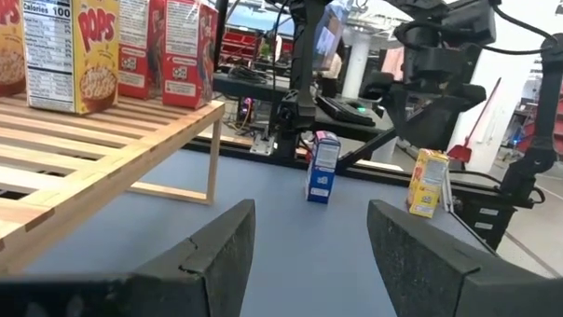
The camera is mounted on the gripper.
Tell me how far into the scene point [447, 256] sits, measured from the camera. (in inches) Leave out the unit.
2.5
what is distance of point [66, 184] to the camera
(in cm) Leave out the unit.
14.9
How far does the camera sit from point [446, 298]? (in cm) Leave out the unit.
6.2
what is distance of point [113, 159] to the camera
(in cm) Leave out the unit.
18.7
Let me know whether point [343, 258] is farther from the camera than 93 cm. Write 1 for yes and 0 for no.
0
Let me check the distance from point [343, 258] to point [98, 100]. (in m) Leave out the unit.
0.349
